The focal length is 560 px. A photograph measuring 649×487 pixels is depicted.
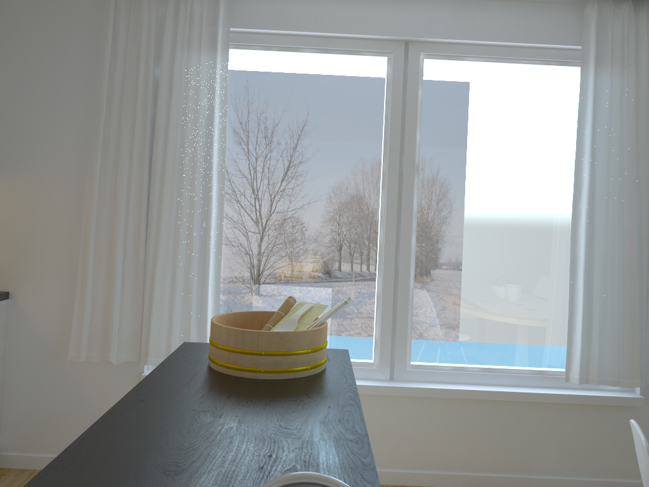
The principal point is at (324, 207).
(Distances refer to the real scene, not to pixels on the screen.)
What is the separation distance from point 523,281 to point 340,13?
1.83 m

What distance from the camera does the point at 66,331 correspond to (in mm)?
3066

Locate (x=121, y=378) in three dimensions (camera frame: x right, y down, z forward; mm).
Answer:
(-1109, 932, 3064)

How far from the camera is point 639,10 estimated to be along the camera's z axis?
10.2ft

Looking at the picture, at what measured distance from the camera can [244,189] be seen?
319cm

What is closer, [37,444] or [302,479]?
[302,479]

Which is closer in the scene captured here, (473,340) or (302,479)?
(302,479)

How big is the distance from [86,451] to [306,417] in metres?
0.48

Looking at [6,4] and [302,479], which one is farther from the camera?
[6,4]

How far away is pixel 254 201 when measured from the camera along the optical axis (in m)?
3.19

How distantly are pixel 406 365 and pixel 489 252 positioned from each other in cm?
80

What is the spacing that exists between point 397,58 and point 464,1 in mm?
480

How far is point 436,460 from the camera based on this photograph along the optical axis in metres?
3.07

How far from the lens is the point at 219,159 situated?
3.07 m

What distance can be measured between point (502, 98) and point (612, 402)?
178 cm

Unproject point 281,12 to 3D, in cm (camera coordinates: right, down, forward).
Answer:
(-24, -109, 312)

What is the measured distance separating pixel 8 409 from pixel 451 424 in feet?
7.93

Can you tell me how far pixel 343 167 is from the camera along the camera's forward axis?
3199mm

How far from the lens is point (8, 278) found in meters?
3.07

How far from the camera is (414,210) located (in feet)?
10.4

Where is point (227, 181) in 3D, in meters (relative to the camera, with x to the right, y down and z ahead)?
(-0.55, -0.15, 3.19)
